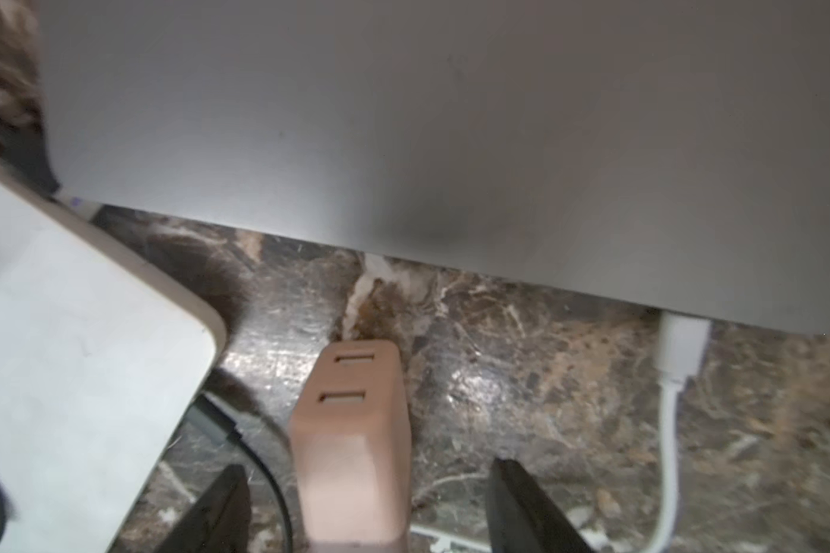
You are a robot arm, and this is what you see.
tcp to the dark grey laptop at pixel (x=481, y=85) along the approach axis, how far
approximately 3.7 centimeters
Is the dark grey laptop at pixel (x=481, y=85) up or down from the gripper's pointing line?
up
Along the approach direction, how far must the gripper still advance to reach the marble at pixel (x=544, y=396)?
approximately 3.4 centimeters
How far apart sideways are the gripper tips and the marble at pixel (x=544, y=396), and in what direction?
right: 5.5 centimeters
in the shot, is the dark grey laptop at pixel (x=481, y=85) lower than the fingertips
no
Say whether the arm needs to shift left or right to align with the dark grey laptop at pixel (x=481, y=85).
right
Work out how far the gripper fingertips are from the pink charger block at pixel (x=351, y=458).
approximately 0.8 centimeters
